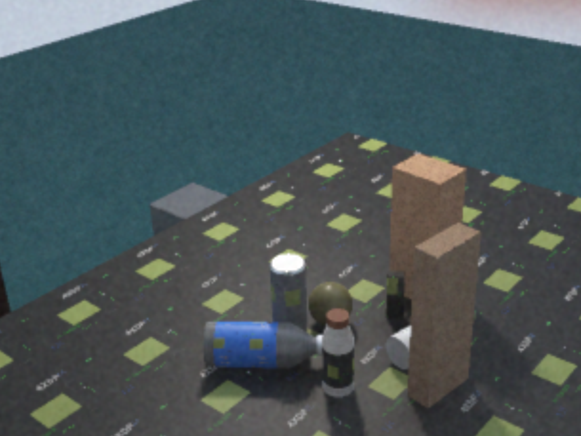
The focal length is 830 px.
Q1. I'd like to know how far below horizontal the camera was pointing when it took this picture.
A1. Roughly 29 degrees

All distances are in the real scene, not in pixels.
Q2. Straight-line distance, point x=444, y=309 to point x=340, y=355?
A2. Roughly 157 mm

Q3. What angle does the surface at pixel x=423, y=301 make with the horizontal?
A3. Roughly 90 degrees

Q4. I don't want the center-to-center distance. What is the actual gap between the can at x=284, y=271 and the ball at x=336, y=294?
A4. Roughly 10 mm

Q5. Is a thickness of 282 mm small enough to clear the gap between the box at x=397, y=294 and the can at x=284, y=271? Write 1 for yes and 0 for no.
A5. 0

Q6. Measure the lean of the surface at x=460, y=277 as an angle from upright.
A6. Roughly 0 degrees

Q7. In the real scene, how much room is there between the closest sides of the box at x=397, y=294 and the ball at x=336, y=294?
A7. Roughly 53 mm

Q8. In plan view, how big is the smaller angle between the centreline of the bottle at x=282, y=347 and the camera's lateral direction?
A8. Roughly 4 degrees

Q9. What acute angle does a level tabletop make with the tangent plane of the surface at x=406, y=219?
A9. Roughly 90 degrees

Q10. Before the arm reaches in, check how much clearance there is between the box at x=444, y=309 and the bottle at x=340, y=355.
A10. Roughly 75 mm

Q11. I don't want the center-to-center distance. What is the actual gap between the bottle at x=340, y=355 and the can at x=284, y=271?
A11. Roughly 89 mm

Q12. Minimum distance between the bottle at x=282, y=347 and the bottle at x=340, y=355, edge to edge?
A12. Roughly 17 mm

